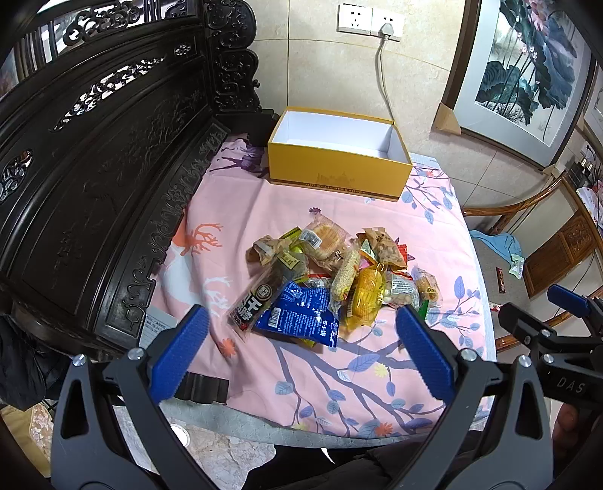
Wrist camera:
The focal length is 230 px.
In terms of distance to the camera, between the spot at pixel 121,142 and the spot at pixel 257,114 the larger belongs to the spot at pixel 257,114.
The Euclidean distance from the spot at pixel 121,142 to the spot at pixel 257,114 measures 40.3 cm.
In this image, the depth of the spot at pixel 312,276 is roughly 39.7 cm.
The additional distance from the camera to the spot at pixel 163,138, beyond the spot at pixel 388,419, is 11.4 cm.
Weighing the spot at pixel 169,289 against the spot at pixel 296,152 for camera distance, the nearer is the spot at pixel 169,289.
